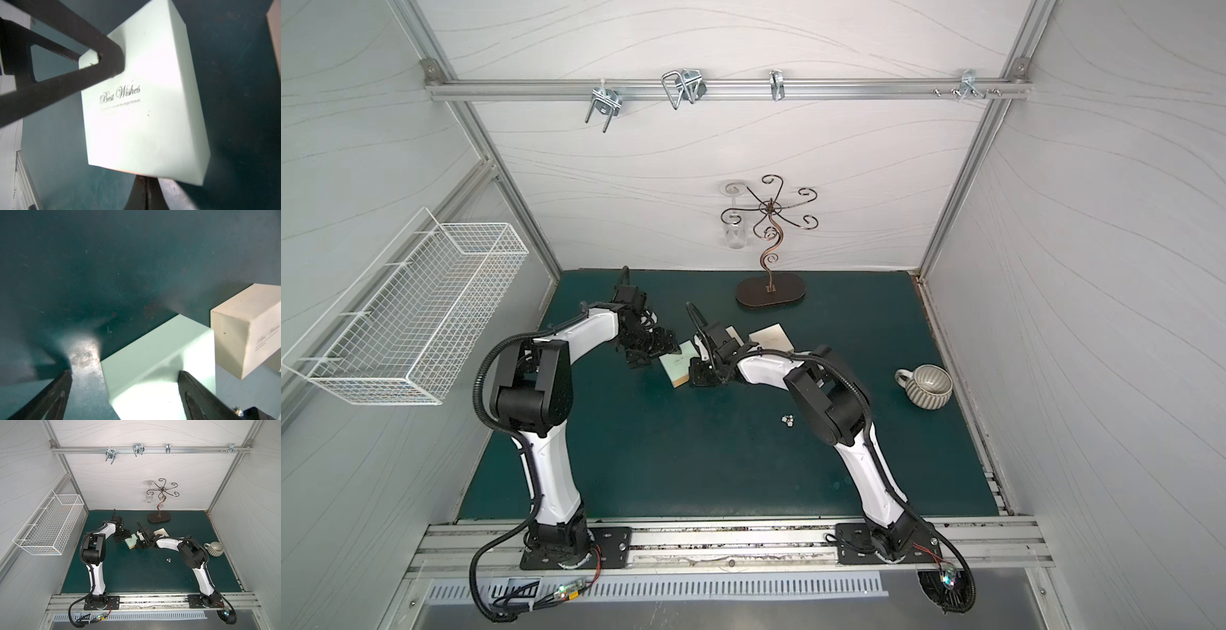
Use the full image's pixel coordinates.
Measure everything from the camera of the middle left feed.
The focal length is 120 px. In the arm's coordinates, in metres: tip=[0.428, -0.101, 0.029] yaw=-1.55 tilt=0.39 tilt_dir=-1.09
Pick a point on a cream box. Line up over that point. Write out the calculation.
Cream box: at (250, 328)
Spot straight below the gripper: (126, 378)
Error right in the picture ≈ 0.120 m
Error up in the picture ≈ 0.029 m
Picture right, in the arm's axes = (cos(yaw), sin(yaw)) = (cos(-1.55), sin(-1.55)) = (0.021, -1.000)
Picture up, in the arm's axes = (-sin(yaw), cos(yaw)) = (1.000, 0.021)
Move = error right × picture right + error up × picture up = 0.120 × (0.021, -1.000) + 0.029 × (1.000, 0.021) = (0.032, -0.119) m
Target = tip + move = (0.428, -0.101) + (0.032, -0.119) = (0.460, -0.220) m
Distance to move = √(0.032² + (-0.119)²) = 0.123 m
Lined up before moving (within 0.02 m)? 0.123 ≥ 0.02, so no
